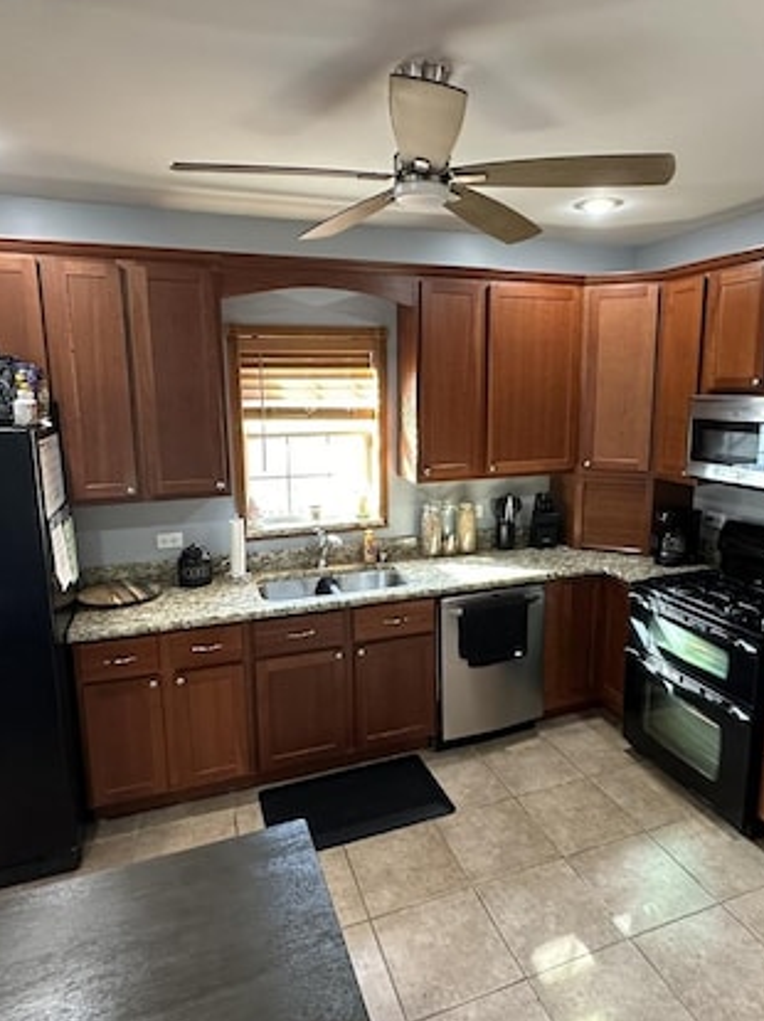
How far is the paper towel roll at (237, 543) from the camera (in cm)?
336.9
